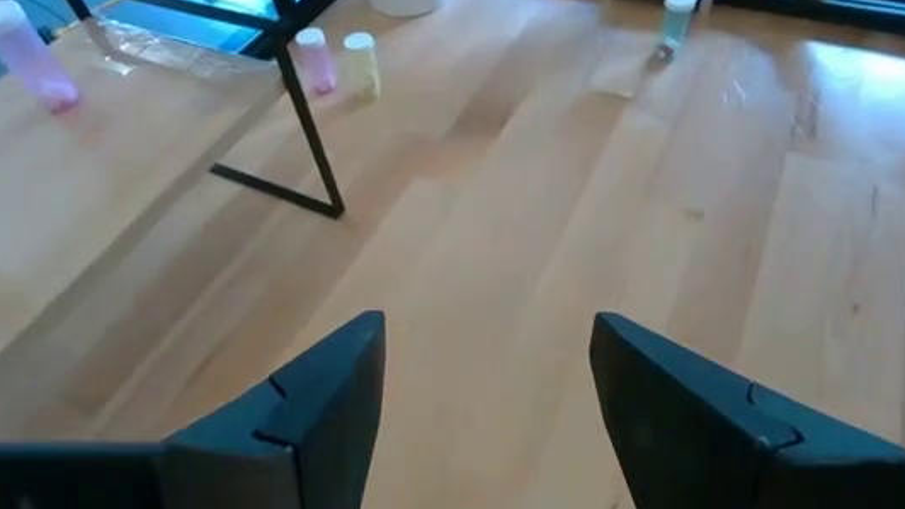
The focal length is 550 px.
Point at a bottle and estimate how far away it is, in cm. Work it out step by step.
Pixel: (2, 29)
Edges: (10, 70), (42, 41)
Size in the image = √((42 - 10)² + (70 - 41)²) = 43 px
Real size ≈ 2.6 cm
Distance = focal length · real size / size in the image = 550 · 2.6 / 43 = 33.3 cm
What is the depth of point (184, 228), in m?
0.480
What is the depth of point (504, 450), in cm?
34.3
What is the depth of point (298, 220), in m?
0.474
